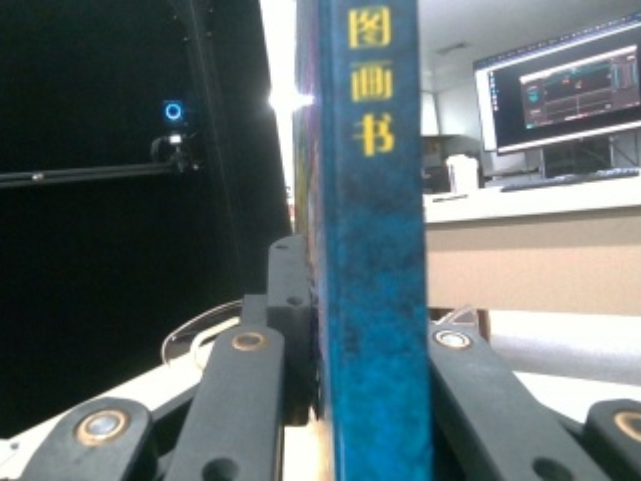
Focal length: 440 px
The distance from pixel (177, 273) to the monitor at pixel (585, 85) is 162.7 cm.
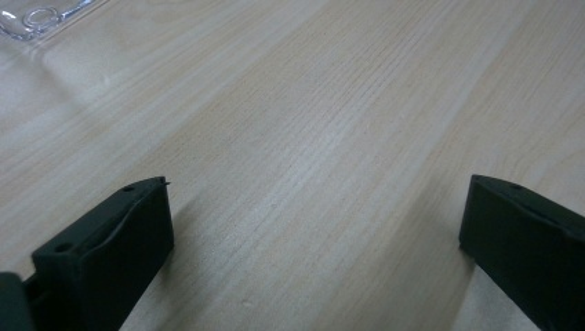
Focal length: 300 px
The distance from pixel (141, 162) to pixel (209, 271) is 5.0 cm.
